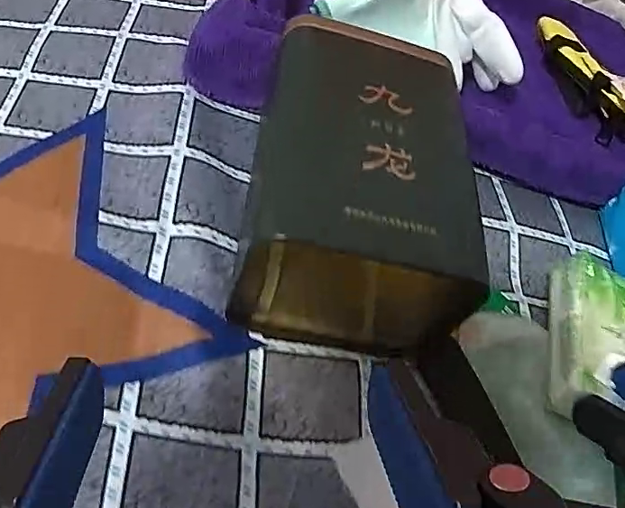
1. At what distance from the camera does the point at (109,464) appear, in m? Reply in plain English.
The camera is separated from the point at (109,464) by 0.16 m.
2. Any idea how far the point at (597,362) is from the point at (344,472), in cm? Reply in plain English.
The Euclidean distance from the point at (597,362) to the point at (344,472) measures 12 cm.
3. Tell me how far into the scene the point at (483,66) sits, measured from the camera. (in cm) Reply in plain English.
From the lens, the point at (483,66) is about 32 cm away.
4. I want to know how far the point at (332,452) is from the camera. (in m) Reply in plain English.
Relative to the camera, the point at (332,452) sits at a depth of 0.19 m.
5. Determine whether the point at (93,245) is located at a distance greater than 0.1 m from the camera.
yep
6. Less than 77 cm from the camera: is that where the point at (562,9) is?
yep
